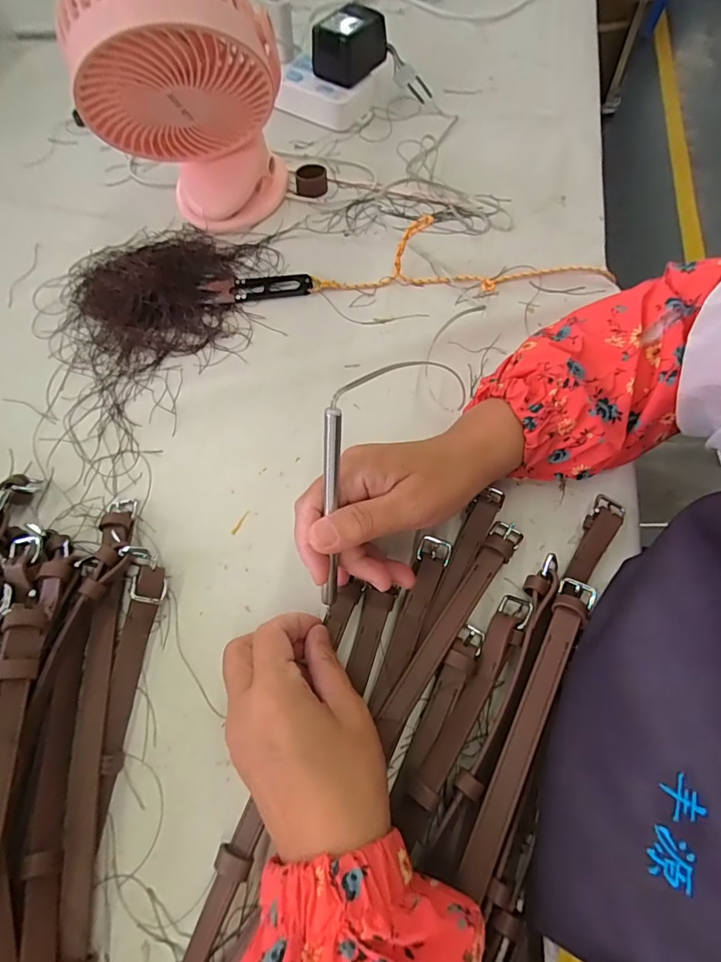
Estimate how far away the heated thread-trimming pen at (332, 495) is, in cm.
26.3
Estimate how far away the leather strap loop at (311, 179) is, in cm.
44.8
